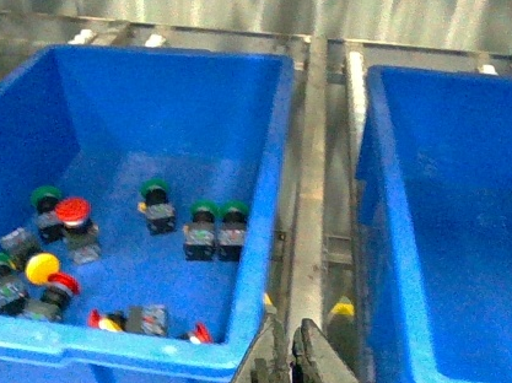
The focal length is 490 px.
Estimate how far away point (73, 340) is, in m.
0.312
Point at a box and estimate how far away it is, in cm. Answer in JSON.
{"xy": [499, 198], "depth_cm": 73.0}
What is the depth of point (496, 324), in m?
0.559
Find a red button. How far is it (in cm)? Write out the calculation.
Pixel: (70, 210)
Edge pixels: (54, 212), (90, 207)
Span in pixels = √((90 − 54)² + (212 − 207)²) = 36 px
True span ≈ 4.3 cm
Distance = focal length × true span / span in pixels = 490 × 4.3 / 36 = 58.5 cm
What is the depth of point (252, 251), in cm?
38.4
